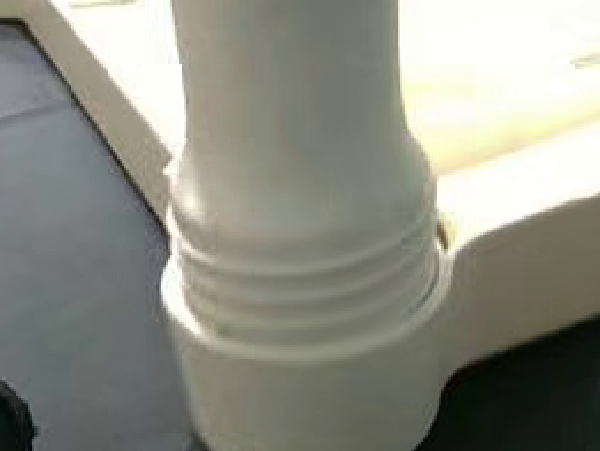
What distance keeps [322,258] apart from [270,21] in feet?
0.122

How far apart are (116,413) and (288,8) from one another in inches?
4.18

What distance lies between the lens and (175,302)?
0.557 feet

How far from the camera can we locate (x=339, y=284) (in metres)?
0.147

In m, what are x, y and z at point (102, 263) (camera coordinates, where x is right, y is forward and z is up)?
(-0.053, 0.253, -0.011)

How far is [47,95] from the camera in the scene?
35.7 centimetres

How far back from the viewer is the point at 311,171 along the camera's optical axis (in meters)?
0.142

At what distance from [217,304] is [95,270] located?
104 millimetres

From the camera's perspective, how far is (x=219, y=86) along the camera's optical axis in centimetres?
13.7

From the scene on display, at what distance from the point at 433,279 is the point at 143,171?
0.425 feet

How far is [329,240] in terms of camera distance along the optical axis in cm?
14.5

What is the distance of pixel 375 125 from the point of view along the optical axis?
0.142 meters

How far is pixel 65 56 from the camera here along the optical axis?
1.133 ft

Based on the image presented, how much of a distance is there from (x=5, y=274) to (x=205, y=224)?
0.405 ft

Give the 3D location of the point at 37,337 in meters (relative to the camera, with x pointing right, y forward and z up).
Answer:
(-0.064, 0.226, -0.027)

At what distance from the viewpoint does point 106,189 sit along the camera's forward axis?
11.35 inches

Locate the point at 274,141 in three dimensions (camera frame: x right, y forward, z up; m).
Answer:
(-0.004, 0.140, 0.012)
